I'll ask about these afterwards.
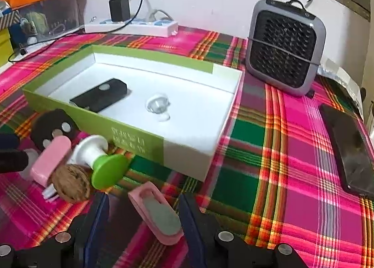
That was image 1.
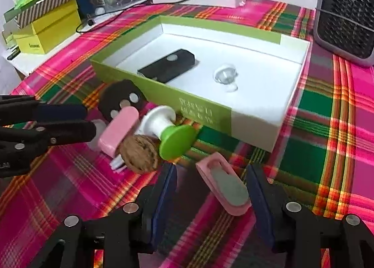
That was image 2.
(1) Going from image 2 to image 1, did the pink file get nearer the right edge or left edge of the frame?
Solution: left edge
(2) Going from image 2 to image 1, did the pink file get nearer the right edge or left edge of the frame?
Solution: left edge
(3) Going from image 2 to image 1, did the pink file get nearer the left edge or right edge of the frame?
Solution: left edge
